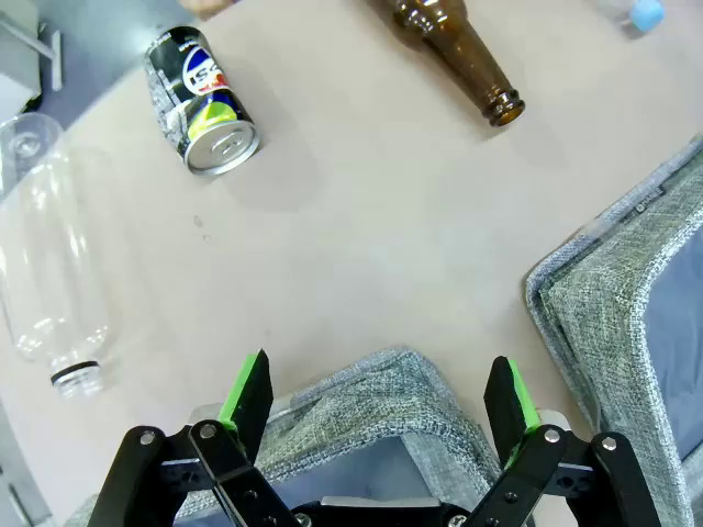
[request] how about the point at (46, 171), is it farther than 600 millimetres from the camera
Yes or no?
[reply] no
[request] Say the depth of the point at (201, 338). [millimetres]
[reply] 260 millimetres
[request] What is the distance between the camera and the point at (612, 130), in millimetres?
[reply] 227 millimetres
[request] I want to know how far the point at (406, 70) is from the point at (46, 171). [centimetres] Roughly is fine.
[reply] 34 centimetres
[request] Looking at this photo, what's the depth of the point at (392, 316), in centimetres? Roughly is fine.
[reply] 24 centimetres
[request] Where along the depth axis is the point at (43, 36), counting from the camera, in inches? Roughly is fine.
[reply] 52 inches
